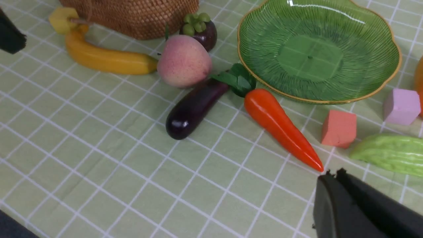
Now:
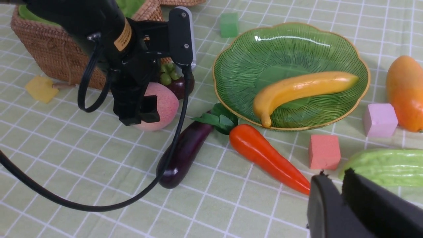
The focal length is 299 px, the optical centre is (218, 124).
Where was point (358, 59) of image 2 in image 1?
[390, 42]
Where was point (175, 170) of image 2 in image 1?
[186, 122]
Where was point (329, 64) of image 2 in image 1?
[359, 43]
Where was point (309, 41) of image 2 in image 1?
[343, 15]
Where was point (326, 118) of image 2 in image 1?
[347, 96]
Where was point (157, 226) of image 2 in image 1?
[159, 174]
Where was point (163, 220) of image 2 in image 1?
[165, 169]
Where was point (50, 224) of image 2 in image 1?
[52, 154]
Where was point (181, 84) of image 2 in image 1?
[203, 38]
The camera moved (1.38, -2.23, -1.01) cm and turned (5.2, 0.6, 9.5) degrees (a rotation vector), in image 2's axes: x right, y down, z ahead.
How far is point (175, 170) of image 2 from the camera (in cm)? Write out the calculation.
Match in image 1: (186, 122)
Lens distortion: small
Without the rotation = (186, 122) rotated by (-5.2, -0.6, -9.5) degrees = (185, 155)
Disparity in y = 155 - 170 = -15 px
Pixels from centre = 155 - 124 = 31 px
Depth = (focal length * move down - pixels from centre * move ahead) / disparity = (299 * (-2.23) - 31 * (-1.01)) / (-15) = (-666.77 - (-31.31)) / (-15) = -635.46 / (-15) = 42.4 cm
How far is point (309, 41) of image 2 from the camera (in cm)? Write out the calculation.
Match in image 1: (343, 15)
Lens distortion: small
Without the rotation = (343, 15) rotated by (-5.2, -0.6, -9.5) degrees = (319, 27)
Disparity in y = 27 - 41 = -14 px
Pixels from centre = 27 - 124 = -97 px
Depth = (focal length * move down - pixels from centre * move ahead) / disparity = (299 * (-2.23) - (-97) * (-1.01)) / (-14) = (-666.77 - 97.97) / (-14) = -764.74 / (-14) = 54.6 cm
